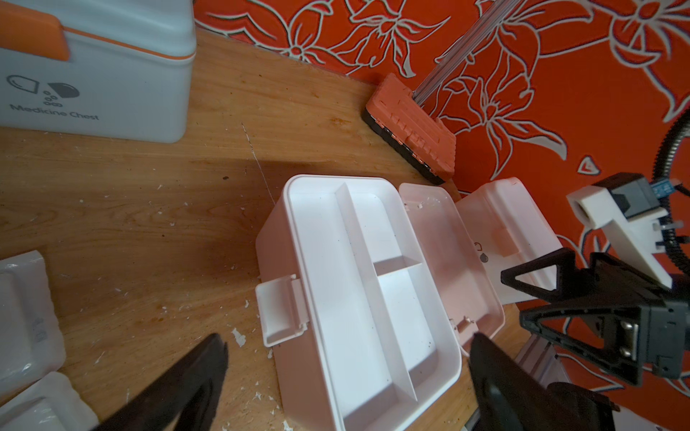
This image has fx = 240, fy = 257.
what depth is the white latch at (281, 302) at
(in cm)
19.8 cm
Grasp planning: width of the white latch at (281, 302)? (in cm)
3.9 cm
